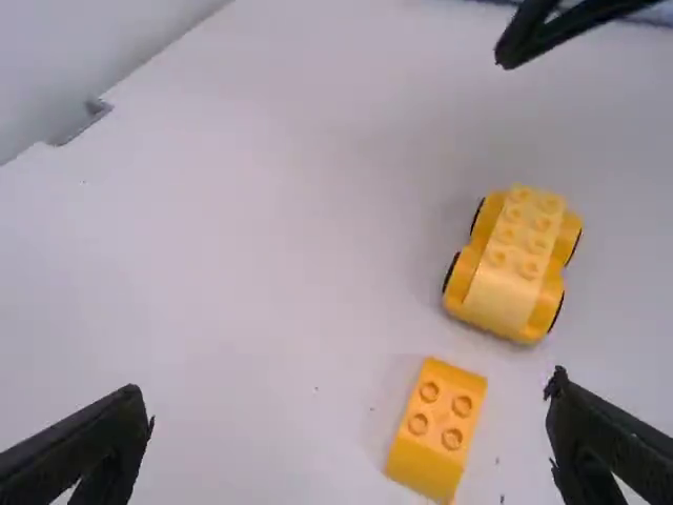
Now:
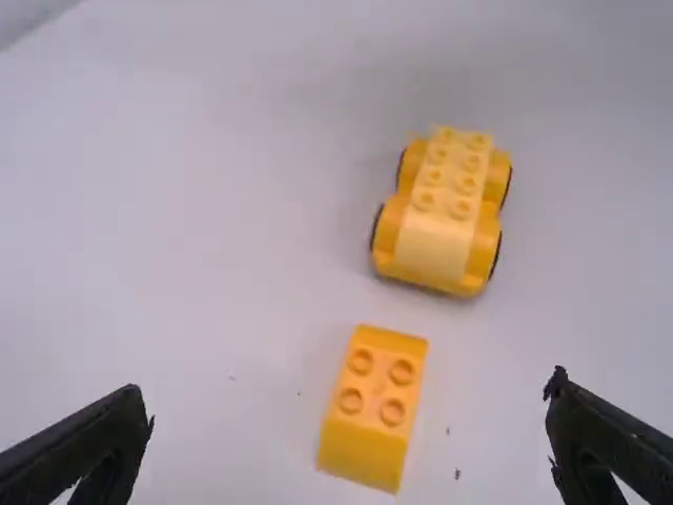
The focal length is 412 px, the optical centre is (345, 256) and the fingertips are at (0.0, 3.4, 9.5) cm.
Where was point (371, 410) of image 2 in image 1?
[435, 434]
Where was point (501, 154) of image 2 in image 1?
[572, 217]
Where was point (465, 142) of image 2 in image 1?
[539, 205]
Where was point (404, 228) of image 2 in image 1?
[476, 280]
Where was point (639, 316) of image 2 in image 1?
out of view
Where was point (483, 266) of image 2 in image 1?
[544, 320]
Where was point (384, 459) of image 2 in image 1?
[442, 477]
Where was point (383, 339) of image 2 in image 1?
[449, 374]
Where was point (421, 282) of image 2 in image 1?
[486, 327]
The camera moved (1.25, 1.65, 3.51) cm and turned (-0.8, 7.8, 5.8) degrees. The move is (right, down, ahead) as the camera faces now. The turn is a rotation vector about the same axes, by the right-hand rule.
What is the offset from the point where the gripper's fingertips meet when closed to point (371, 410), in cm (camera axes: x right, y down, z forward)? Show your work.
In image 1: (435, 434)
Lens distortion: small
With the camera's turn undone = (435, 434) rotated by (0.8, -7.8, -5.8) degrees = (394, 416)
Disparity in x = 394 - 371 = 23 px
Pixels from centre = 394 - 345 = 49 px
Depth = (focal length · move right - pixels from centre · move ahead) / disparity = (412 · 1.25 - 49 · 3.51) / 23 = (515 - 171.99) / 23 = 343.01 / 23 = 14.9 cm
Right of the camera = (x - centre x) · depth / focal length = (371 - 345) · 14.9 / 412 = 0.9 cm
Down from the camera = (y - centre y) · depth / focal length = (410 - 256) · 14.9 / 412 = 5.6 cm
Offset = (right, down, depth) - fingertips = (0.9, 5.6, 14.9) - (0.0, 3.4, 9.5) = (0.9, 2.2, 5.4) cm
If I closed now, would that point be between the fingertips? no
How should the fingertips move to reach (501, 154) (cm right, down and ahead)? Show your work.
In image 1: (572, 217)
Lens distortion: small
With the camera's turn undone = (572, 217) rotated by (0.8, -7.8, -5.8) degrees = (499, 195)
Disparity in y = 195 - 154 = 41 px
Pixels from centre = 195 - 256 = -61 px
Depth = (focal length · move down - pixels from centre · move ahead) / disparity = (412 · 1.65 - (-61) · 3.51) / 41 = (679.8 - (-214.11)) / 41 = 893.91 / 41 = 21.8 cm
Right of the camera = (x - centre x) · depth / focal length = (501 - 345) · 21.8 / 412 = 8.3 cm
Down from the camera = (y - centre y) · depth / focal length = (154 - 256) · 21.8 / 412 = -5.4 cm
Offset = (right, down, depth) - fingertips = (8.3, -5.4, 21.8) - (0.0, 3.4, 9.5) = (8.3, -8.8, 12.3) cm
If I closed now, would that point be between the fingertips? no
